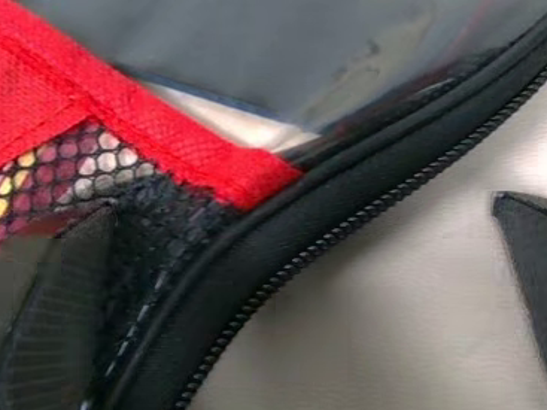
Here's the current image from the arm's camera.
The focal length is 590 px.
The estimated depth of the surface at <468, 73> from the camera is 10.1 cm.
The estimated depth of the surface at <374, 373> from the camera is 10.3 cm.
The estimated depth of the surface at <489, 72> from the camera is 10.1 cm.
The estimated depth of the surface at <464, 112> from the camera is 10.2 cm.
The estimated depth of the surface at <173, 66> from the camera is 10.8 cm.
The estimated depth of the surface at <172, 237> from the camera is 9.3 cm.
